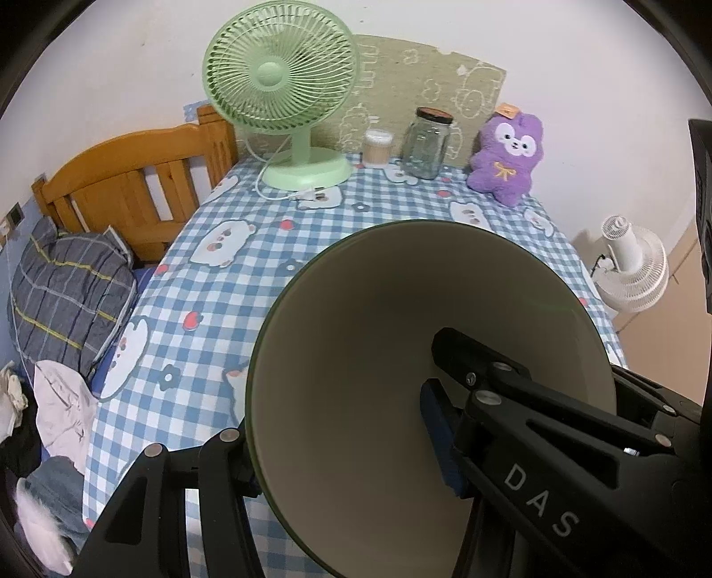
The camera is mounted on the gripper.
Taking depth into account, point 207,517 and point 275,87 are 39 cm apart.
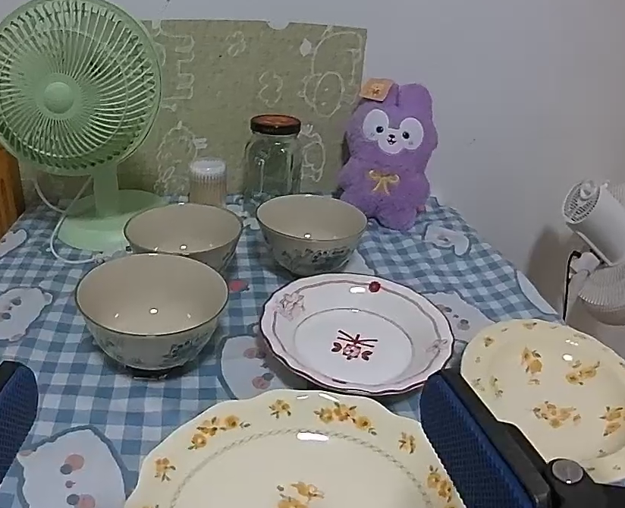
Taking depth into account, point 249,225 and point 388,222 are 21 cm apart.
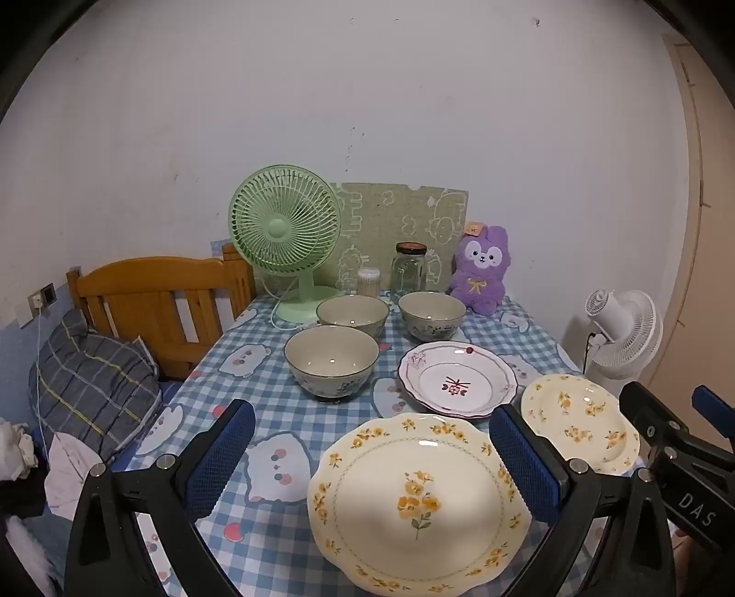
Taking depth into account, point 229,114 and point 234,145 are 10 cm apart.
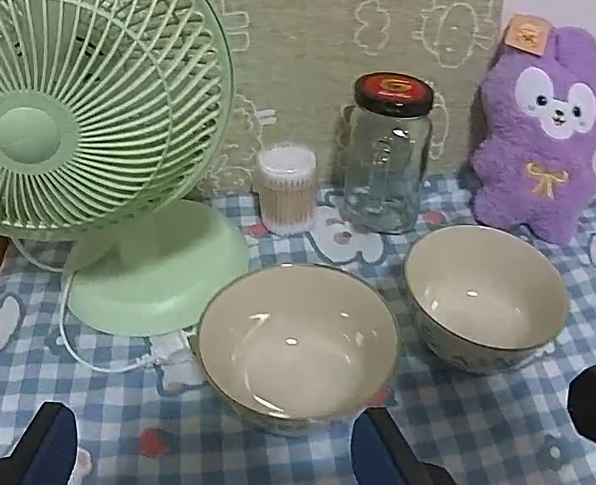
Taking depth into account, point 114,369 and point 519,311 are 32 cm apart.
